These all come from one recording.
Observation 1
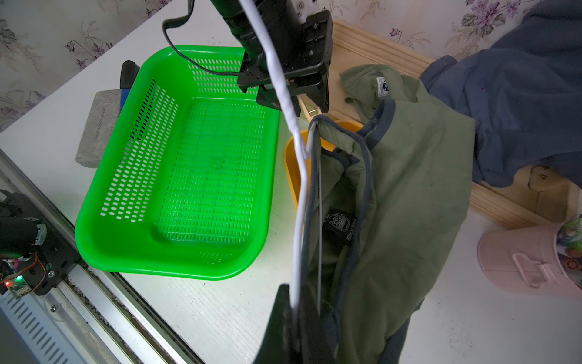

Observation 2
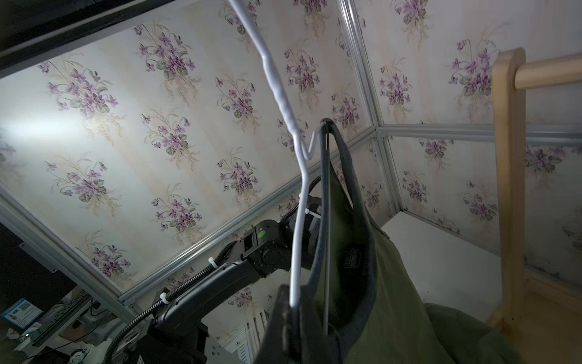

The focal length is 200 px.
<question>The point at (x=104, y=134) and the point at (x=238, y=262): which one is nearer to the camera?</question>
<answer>the point at (x=238, y=262)</answer>
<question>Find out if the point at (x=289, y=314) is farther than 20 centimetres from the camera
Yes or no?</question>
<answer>no</answer>
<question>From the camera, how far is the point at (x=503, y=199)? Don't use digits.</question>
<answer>thirty-three centimetres</answer>
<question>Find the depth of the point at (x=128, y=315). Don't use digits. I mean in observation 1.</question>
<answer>thirty-three centimetres</answer>
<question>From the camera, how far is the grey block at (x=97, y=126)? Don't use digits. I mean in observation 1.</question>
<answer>forty-one centimetres</answer>
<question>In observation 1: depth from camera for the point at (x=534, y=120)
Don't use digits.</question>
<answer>thirty-one centimetres</answer>
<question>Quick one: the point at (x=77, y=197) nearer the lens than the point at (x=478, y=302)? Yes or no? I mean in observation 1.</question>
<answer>no</answer>
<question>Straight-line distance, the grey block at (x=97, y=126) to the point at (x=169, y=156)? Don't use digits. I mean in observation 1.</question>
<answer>fifteen centimetres</answer>
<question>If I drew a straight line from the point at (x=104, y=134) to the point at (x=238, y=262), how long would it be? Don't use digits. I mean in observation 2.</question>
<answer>forty-nine centimetres</answer>
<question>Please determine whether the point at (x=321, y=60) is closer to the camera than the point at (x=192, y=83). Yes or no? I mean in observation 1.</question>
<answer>yes</answer>
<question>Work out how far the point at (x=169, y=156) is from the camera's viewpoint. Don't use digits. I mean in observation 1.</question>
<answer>forty-one centimetres</answer>
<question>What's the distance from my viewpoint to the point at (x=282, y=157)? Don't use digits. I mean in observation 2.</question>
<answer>seventy-two centimetres</answer>
